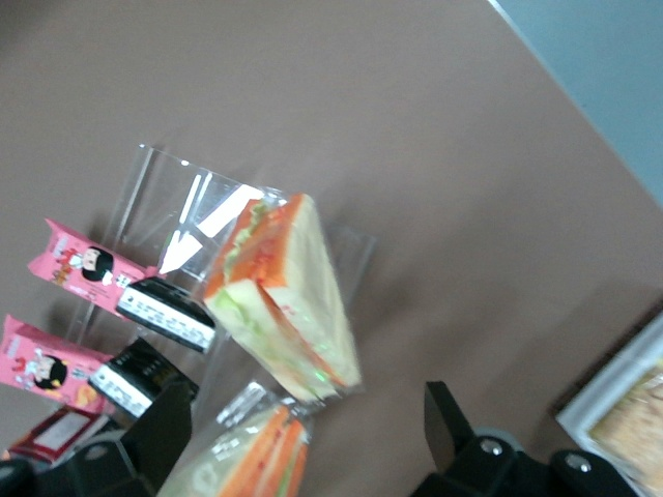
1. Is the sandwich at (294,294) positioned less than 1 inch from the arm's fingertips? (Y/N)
N
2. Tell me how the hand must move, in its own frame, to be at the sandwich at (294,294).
0.4 inches to the left, 1.1 inches up, 1.3 inches forward
